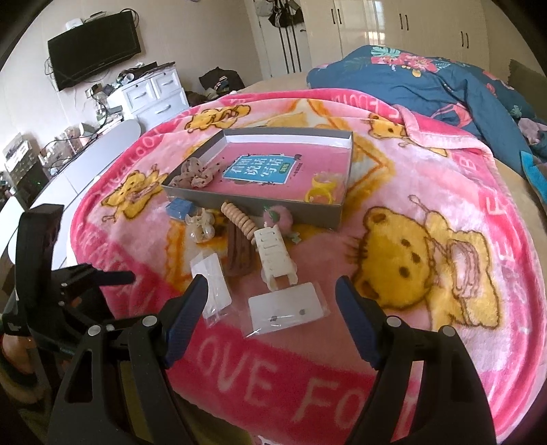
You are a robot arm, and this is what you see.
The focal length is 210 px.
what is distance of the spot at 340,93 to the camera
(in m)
0.508m.

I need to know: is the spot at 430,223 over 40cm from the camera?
No.

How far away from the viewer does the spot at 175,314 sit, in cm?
7.8cm.

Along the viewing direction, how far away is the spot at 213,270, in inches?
8.8in.

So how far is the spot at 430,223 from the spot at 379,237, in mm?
88mm.

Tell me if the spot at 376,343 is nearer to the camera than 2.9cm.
No.

